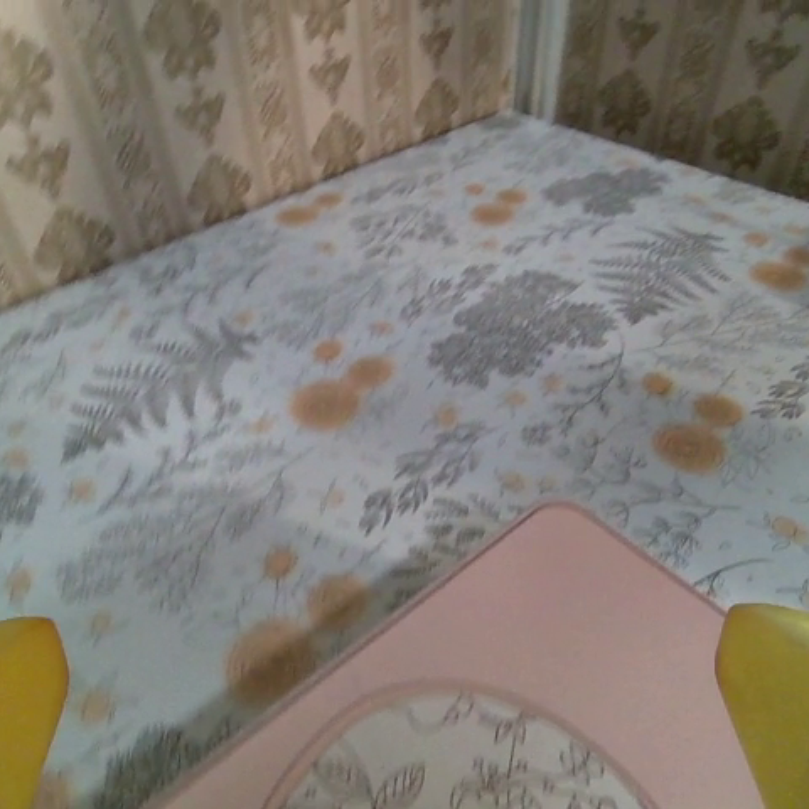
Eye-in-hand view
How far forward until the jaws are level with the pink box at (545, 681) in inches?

2.9 inches along the approach axis.

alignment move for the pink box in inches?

The move is 1.9 inches right and 3.6 inches down.

